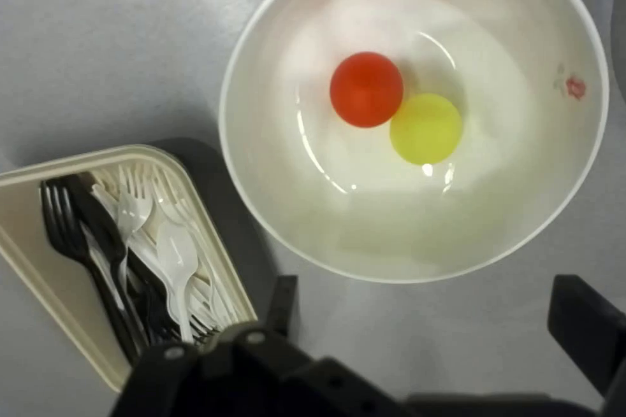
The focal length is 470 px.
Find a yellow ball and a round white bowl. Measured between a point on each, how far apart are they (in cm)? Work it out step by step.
Yellow ball: pixel (427, 121), depth ≈ 25.8 cm
Round white bowl: pixel (396, 221), depth ≈ 29.8 cm
Offset in the image plane ≈ 5.6 cm
Depth offset = 29.8 − 25.8 = 4.0 cm
Straight-line distance = √(offset in the image plane² + depth offset²) = √(5.6² + 4.0²) = 6.9 cm
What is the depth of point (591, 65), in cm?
20.1
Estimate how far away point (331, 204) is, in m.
0.30
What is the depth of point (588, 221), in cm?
33.6
